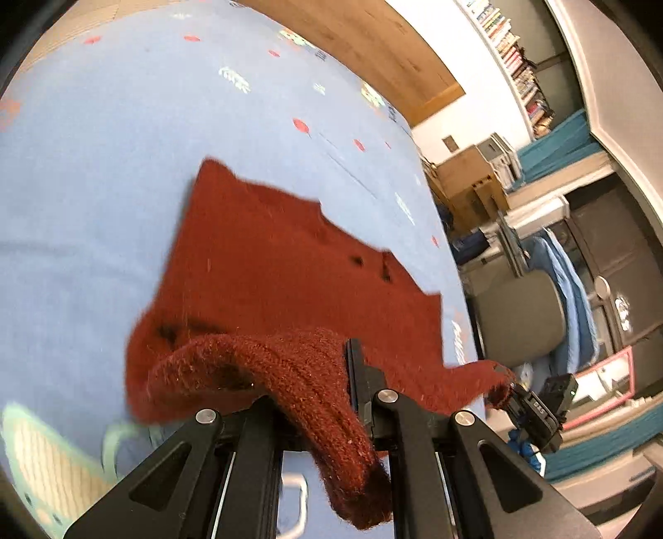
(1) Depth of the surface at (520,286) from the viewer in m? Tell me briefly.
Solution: It's 0.995 metres away.
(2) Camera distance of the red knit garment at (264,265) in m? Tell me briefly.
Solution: Its depth is about 0.271 metres.
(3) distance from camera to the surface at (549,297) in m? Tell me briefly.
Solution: 0.838 metres, roughly.
